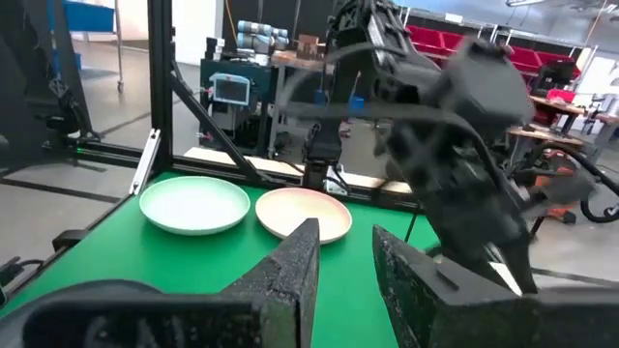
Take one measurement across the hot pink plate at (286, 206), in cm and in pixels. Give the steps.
True size ~ 18.7 cm
Edge pixels: (255, 207), (351, 222)
Size in the image = sqrt((351 - 255)**2 + (222 - 207)**2) = 97 px
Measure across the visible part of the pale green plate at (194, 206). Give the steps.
True size ~ 18.8 cm
Edge pixels: (139, 205), (250, 205)
Size in the image = 250 - 139 = 111 px
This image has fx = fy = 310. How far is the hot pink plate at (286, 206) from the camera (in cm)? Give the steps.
Distance from the camera = focal length * true size / size in the image = 310 * 18.7 / 97 = 59.8 cm
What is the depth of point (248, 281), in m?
0.064
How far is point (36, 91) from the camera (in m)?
0.623
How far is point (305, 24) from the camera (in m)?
3.458
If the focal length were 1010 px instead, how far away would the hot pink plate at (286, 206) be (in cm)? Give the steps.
Distance from the camera = focal length * true size / size in the image = 1010 * 18.7 / 97 = 194.7 cm
